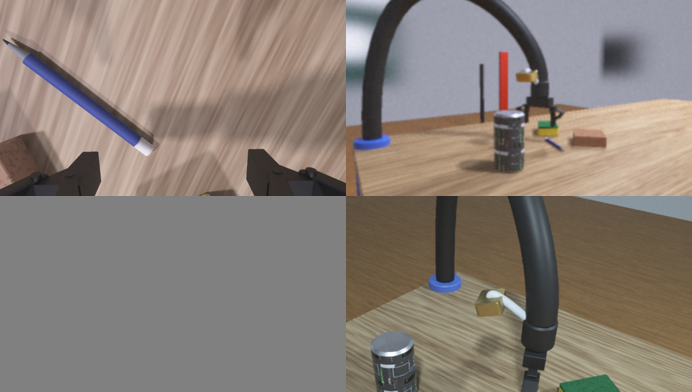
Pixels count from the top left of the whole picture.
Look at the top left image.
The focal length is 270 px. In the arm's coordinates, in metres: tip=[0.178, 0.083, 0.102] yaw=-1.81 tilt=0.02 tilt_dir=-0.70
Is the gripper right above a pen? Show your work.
Pen: at (81, 99)
Where the gripper would land: (172, 132)
Gap right in the image ≈ -0.060 m
Gap up in the image ≈ 0.028 m
Image right, in the arm's axes = (cos(yaw), sin(yaw)) = (cos(-1.81), sin(-1.81)) = (-0.237, -0.972)
Image up, in the arm's axes = (-sin(yaw), cos(yaw)) = (0.972, -0.237)
Move = gap right × image right + gap up × image up = -0.060 × (-0.237, -0.972) + 0.028 × (0.972, -0.237) = (0.041, 0.052) m
Target = tip + move = (0.178, 0.083) + (0.041, 0.052) = (0.219, 0.135) m
Distance to move = √(0.041² + 0.052²) = 0.066 m
Lined up (within 0.02 m)? 0.066 ≥ 0.02, so no
